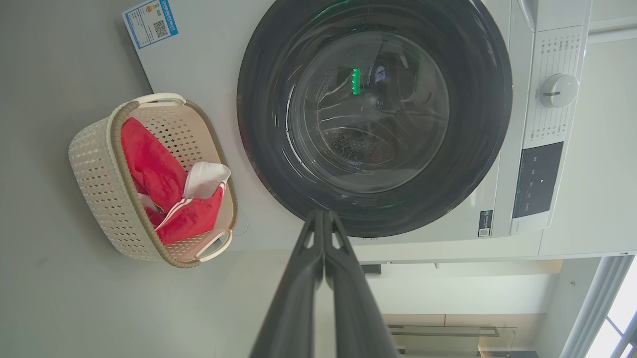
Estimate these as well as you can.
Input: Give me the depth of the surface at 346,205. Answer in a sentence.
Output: Along the camera's viewing axis, the surface at 346,205 is 484 millimetres out.
